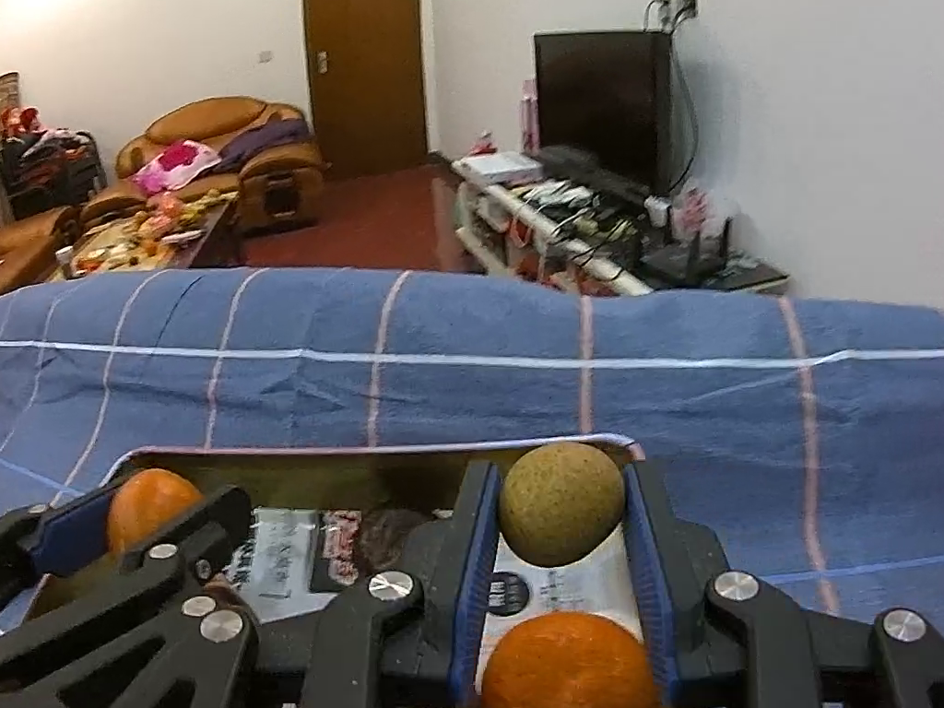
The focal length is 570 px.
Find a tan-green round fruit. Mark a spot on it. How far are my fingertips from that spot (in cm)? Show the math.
Where the fingertips would meet: pixel (559, 487), depth: about 12.9 cm
Tan-green round fruit: pixel (561, 501), depth: about 10.4 cm
Forward = object depth - fingertip depth = 10.4 - 12.9 = -2.5 cm
Right of the fingertips: about 0.0 cm
Down from the fingertips: about -0.4 cm
Straight-line distance = sqrt(forward^2 + right^2 + down^2) = sqrt((-2.5)^2 + 0.0^2 + (-0.4)^2) = 2.5 cm
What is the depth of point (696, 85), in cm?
139.3
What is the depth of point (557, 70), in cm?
175.8
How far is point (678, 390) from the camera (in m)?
0.216
